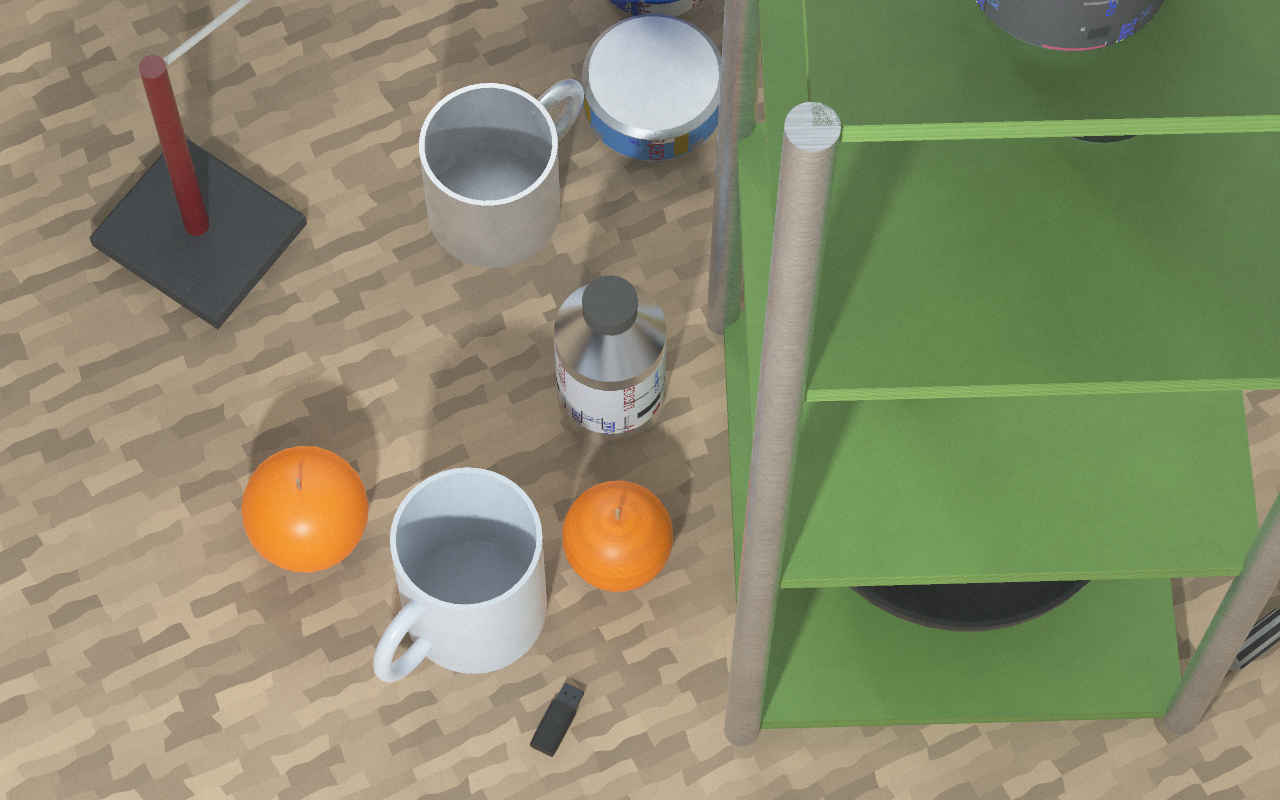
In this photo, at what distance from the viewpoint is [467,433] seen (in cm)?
175.7

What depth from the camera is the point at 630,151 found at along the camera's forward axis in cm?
181.6

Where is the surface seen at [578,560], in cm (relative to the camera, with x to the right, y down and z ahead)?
(-3.4, 8.8, 168.3)

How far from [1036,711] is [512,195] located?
433mm

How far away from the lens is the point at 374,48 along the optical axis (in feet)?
6.092

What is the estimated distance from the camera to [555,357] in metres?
1.709

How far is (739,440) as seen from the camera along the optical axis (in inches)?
68.61

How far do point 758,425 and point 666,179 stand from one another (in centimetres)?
55.8

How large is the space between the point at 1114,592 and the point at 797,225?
0.661 m

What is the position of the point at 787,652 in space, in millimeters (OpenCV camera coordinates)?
(81, 139, 1692)

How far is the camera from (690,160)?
182.8cm

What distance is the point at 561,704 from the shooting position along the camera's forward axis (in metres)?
1.684

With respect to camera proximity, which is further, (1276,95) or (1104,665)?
(1104,665)

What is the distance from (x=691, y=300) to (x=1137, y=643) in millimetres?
326

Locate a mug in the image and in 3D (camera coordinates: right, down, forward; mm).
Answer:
[465, 562], at (-98, 91, 1721)

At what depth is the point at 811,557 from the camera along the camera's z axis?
147.4 cm

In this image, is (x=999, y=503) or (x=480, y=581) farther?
(x=480, y=581)

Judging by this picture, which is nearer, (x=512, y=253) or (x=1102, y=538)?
(x=1102, y=538)
